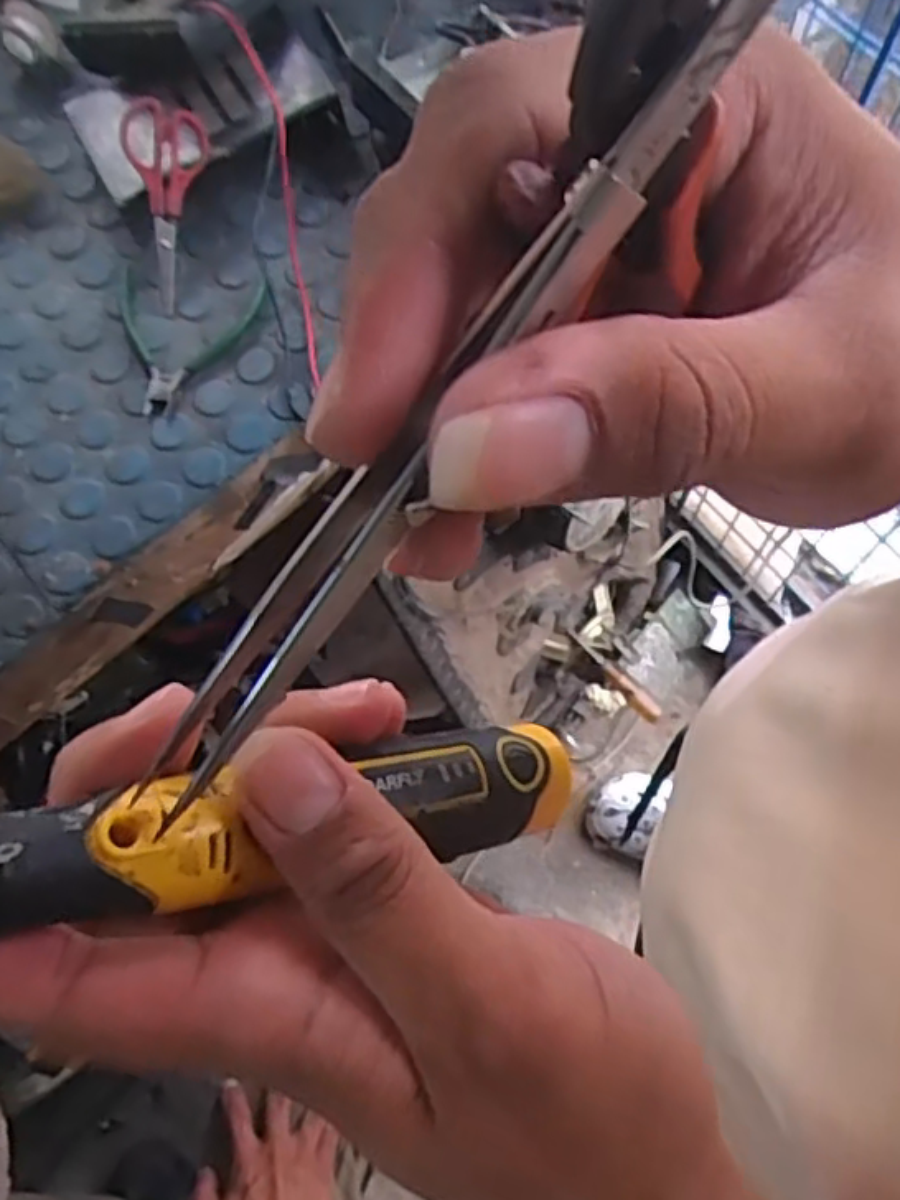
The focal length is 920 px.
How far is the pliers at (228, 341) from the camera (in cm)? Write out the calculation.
Opposite edges: (118, 300), (267, 300)
Actual size parallel to the image plane ≈ 9.6 cm
Apparent size = 267 - 118 = 149 px
Depth = focal length · actual size / apparent size = 920 · 9.6 / 149 = 59.3 cm
